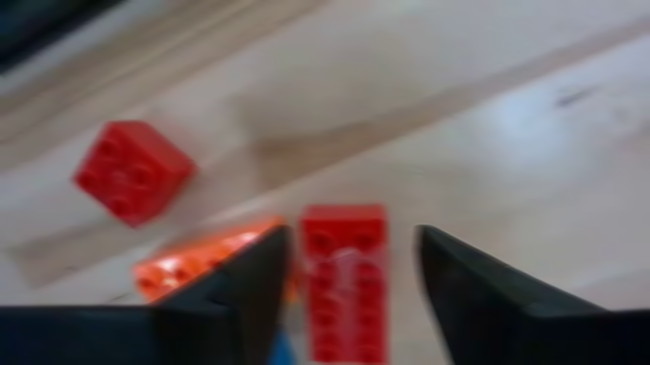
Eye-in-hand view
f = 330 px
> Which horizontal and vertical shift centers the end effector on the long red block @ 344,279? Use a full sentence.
Before approaching the long red block @ 344,279, the arm must first move 0.4 centimetres left and 1.5 centimetres down.
